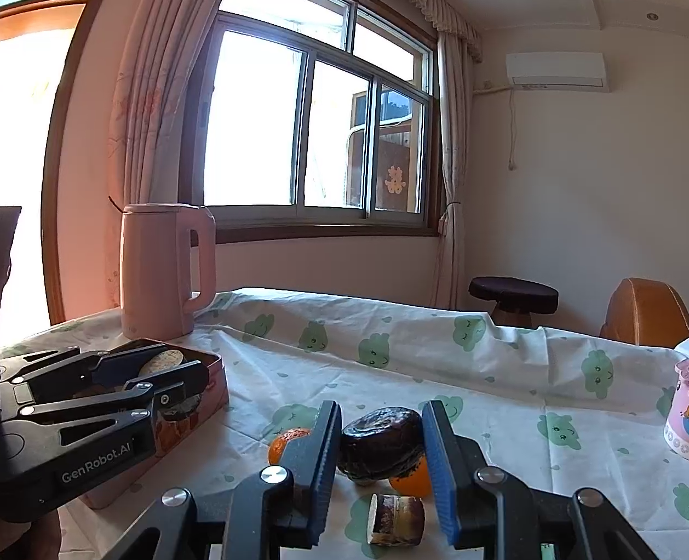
Q: Kindly provide the distance between the dark brown fruit @ 382,442 and point 591,240. I need it in m.
A: Somewhere around 2.5 metres.
Q: Kindly provide the distance between point 246,467 and point 396,66. I need it in m.
A: Somewhere around 2.6 metres.
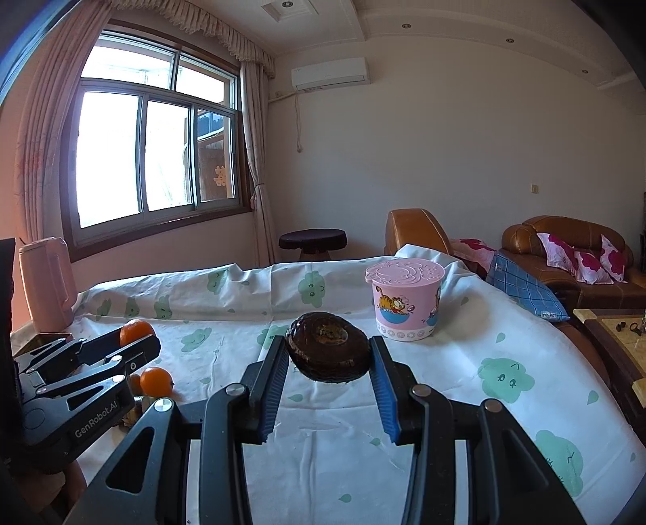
Q: Kindly provide the distance between the stool @ 313,240 and the dark brown round fruit @ 328,347. I need it in m.
A: Somewhere around 2.0 metres.
Q: Kindly provide the distance between point 513,242 and point 214,164. I need it in m.
A: Somewhere around 2.8 metres.
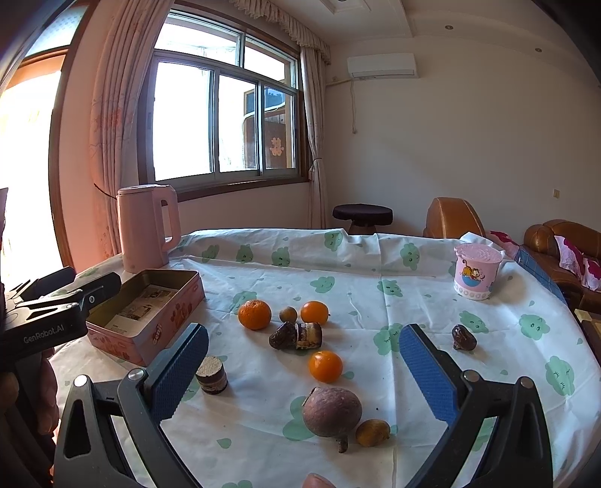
Q: Kindly provide the distance between point 356,98 and the open tin @ 150,300. I need it in m.
A: Somewhere around 2.8 metres.
Q: Kindly provide the distance between point 225,392 and point 416,90. I need it in m.
A: Somewhere around 2.9 metres.
